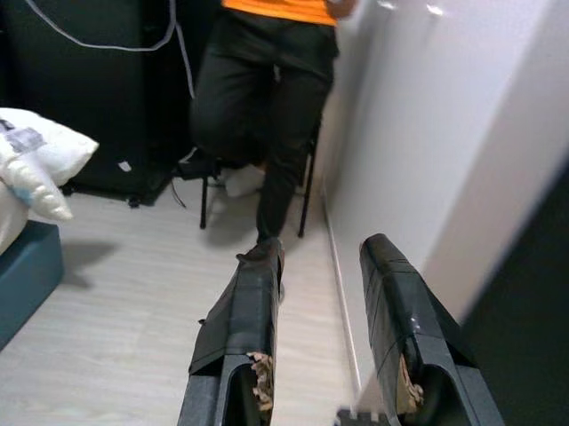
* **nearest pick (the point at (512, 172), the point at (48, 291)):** the point at (512, 172)
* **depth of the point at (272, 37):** 92.7 cm
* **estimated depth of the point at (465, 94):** 53.6 cm
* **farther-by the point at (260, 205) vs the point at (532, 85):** 71.1 cm
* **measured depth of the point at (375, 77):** 103.0 cm
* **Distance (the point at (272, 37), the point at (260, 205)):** 47.8 cm
